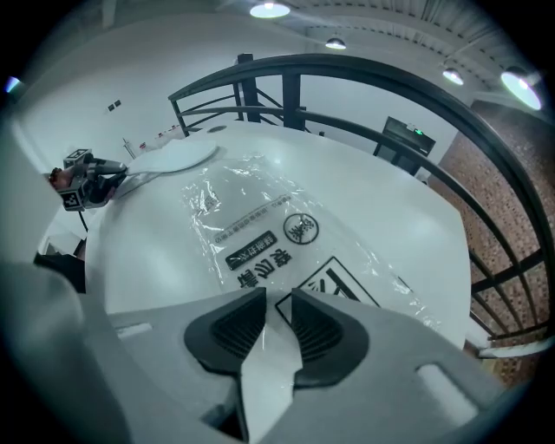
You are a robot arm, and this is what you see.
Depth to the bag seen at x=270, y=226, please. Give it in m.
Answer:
approx. 0.150 m
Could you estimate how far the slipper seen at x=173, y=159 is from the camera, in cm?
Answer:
approx. 27.0 cm
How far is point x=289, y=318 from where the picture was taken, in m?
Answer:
approx. 0.100 m
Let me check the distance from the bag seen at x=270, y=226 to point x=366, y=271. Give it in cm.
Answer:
approx. 11.5 cm
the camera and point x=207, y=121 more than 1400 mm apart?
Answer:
yes
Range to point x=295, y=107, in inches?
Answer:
approx. 17.2 in
